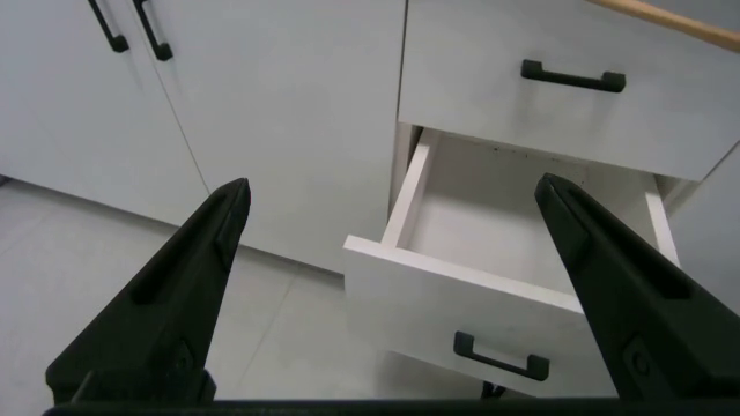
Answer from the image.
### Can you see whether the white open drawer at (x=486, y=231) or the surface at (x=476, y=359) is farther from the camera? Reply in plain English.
I'd go with the white open drawer at (x=486, y=231).

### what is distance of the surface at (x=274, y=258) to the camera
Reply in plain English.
Depth: 0.974 m.

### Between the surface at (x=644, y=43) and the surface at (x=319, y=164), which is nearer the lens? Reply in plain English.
The surface at (x=644, y=43) is closer.

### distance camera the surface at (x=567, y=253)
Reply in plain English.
The depth is 0.113 m.

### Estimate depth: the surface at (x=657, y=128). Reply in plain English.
0.426 m, roughly.

